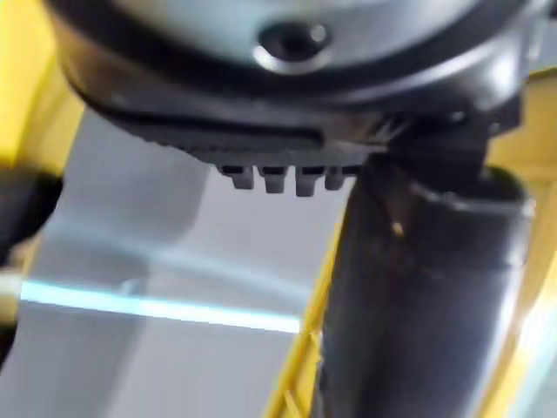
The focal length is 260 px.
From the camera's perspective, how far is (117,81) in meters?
0.046

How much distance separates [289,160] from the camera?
0.077 meters

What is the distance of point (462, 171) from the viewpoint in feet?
0.154

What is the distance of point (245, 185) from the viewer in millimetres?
106

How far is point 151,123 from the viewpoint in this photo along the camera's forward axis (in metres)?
0.053

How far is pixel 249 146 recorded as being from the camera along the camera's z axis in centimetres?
6.0

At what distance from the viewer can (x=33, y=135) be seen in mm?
343

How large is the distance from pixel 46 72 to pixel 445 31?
18.80 inches

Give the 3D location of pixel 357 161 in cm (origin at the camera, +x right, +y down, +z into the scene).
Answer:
(1.9, -1.7, 7.2)

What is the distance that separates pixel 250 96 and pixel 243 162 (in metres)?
0.032

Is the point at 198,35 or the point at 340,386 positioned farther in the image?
the point at 340,386

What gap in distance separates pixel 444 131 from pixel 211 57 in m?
0.045

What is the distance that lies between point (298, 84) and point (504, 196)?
0.130ft

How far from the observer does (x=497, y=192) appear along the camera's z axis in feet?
0.143

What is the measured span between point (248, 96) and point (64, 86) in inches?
20.22

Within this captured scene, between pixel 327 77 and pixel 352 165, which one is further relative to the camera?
pixel 352 165

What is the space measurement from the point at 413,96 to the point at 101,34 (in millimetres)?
53

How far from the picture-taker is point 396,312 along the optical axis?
0.051 m

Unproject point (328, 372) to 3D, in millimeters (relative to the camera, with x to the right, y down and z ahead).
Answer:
(10, 39, 70)

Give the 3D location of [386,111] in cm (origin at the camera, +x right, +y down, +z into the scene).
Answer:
(1.8, -2.1, 4.8)

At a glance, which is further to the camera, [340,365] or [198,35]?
[340,365]
